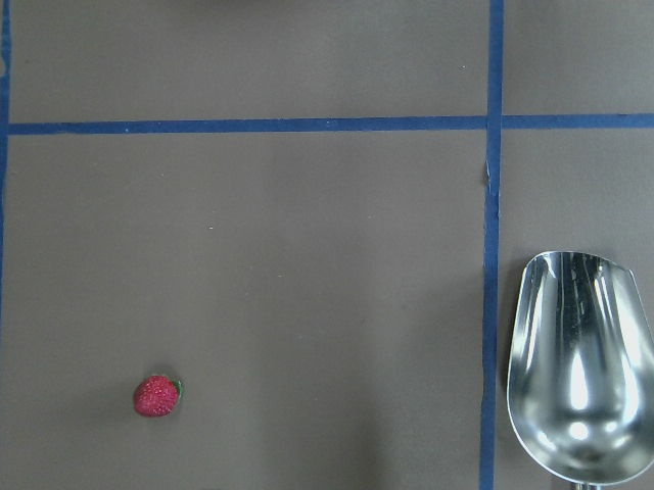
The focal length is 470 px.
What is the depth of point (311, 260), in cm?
36.2
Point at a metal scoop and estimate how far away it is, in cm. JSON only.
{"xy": [579, 393], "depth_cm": 31.7}
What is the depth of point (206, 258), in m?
0.373
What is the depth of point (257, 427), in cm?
36.5
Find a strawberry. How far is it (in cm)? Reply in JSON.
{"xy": [157, 395], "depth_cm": 34.9}
